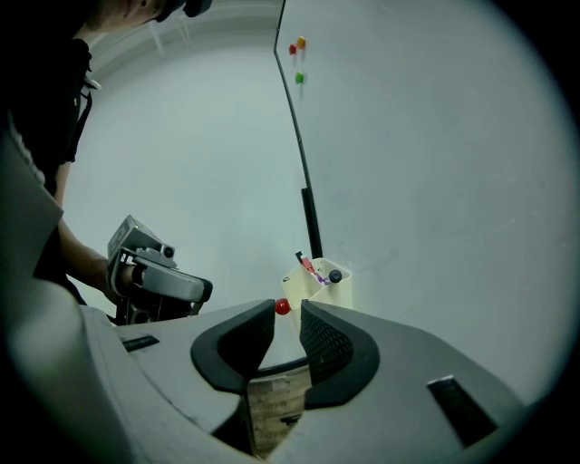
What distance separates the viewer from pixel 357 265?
0.180 meters

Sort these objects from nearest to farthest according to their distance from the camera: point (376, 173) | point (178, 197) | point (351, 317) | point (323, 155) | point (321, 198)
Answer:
point (351, 317)
point (376, 173)
point (323, 155)
point (321, 198)
point (178, 197)

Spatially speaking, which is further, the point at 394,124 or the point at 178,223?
the point at 178,223

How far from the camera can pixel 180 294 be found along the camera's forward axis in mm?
106

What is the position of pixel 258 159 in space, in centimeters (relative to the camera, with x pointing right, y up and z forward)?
(-17.5, 38.8, 69.8)

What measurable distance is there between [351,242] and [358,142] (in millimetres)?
131

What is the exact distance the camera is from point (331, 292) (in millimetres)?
183

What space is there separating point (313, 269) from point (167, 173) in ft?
2.952

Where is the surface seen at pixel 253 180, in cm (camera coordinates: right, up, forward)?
(-19.8, 25.8, 69.2)

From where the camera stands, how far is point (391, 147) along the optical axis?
0.307 feet

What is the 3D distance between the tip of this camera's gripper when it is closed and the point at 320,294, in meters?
0.094

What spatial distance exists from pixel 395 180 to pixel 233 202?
69.7 centimetres

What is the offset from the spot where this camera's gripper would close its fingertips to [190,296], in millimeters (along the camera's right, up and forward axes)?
(-91, -13, 3)

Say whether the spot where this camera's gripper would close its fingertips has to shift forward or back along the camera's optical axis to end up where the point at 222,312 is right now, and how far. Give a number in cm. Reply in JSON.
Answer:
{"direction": "back", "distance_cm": 3.8}

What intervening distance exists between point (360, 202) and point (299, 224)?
586mm

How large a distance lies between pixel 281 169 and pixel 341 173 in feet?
2.031

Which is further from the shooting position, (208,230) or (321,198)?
(208,230)

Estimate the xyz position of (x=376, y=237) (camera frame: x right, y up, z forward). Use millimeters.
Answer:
(96, -10, 138)

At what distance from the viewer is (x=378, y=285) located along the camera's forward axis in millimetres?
142

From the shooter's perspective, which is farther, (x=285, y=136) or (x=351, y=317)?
(x=285, y=136)

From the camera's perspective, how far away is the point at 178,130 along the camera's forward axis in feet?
1.929

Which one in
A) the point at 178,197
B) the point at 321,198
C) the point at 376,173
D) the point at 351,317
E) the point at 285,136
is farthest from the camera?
the point at 285,136

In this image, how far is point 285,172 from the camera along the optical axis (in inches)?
28.86

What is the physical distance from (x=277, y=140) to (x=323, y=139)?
657mm

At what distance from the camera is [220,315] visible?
6.4 centimetres

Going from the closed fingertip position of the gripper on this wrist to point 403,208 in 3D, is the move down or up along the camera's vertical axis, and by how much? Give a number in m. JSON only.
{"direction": "up", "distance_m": 0.071}

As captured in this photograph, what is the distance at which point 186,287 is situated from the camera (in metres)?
0.110
